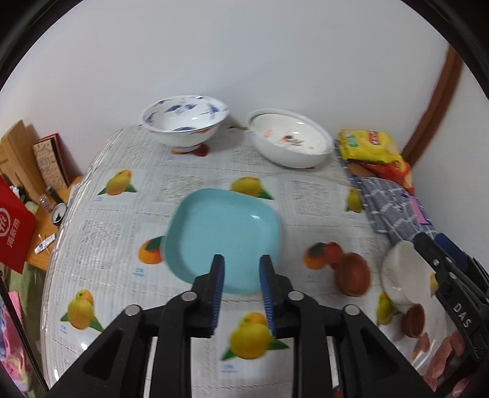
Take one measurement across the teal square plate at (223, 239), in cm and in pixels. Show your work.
Physical size ≈ 14.6 cm
Edge pixels: (168, 226), (278, 255)
Apparent size = √((278 - 168)² + (255 - 226)²) = 114 px
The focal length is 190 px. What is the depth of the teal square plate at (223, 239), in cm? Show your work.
Depth = focal length × physical size / apparent size = 190 × 14.6 / 114 = 24.3 cm
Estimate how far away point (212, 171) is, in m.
0.347
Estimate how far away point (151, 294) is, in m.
0.209
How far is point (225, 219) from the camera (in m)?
0.271
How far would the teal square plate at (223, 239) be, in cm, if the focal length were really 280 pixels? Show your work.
Depth = focal length × physical size / apparent size = 280 × 14.6 / 114 = 35.9 cm
